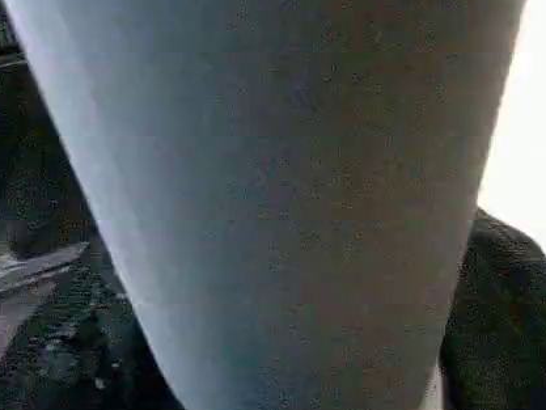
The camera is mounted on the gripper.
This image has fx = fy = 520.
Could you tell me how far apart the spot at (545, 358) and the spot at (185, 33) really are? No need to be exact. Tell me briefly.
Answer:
The distance is about 60mm.
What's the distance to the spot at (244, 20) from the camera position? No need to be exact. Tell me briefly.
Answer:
Depth: 40mm.
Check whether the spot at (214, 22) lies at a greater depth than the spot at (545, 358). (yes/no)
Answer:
No
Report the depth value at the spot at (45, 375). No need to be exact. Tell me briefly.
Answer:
Around 62mm.
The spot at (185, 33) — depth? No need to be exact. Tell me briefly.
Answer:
Maybe 41mm.
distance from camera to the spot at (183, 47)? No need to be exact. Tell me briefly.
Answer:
Maybe 42mm.
